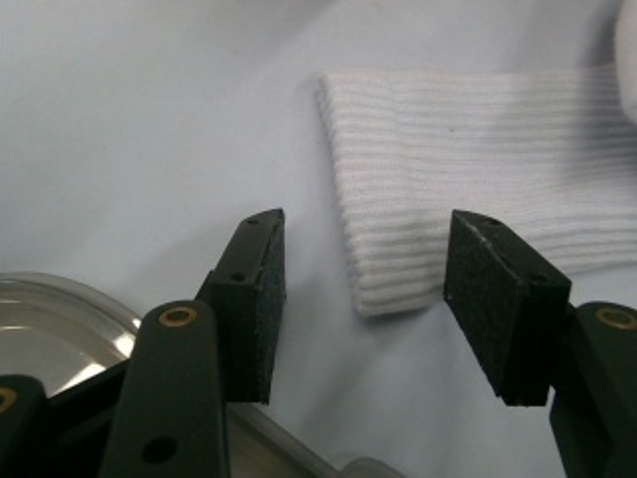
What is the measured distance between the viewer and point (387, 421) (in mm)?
102

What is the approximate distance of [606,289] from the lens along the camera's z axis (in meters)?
0.119

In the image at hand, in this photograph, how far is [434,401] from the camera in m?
0.105

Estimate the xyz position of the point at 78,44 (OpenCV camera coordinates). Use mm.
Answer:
(-69, -56, 123)

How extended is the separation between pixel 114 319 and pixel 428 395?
3.05 inches

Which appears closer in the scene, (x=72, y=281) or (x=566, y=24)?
(x=72, y=281)

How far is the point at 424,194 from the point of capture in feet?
0.364

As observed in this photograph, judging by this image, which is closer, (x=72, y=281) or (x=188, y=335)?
(x=188, y=335)

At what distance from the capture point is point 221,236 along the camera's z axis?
4.37 inches

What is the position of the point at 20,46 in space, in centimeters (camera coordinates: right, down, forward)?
(-8.3, -5.4, 12.0)

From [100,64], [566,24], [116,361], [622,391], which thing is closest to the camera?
[622,391]

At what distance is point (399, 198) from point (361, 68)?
0.048 m

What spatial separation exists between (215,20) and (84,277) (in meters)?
0.084

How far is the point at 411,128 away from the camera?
127 mm

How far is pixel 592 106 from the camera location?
137 millimetres

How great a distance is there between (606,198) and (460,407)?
0.074 m

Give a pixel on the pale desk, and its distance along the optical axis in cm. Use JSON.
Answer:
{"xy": [82, 128], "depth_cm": 11.5}

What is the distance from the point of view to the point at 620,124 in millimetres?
135
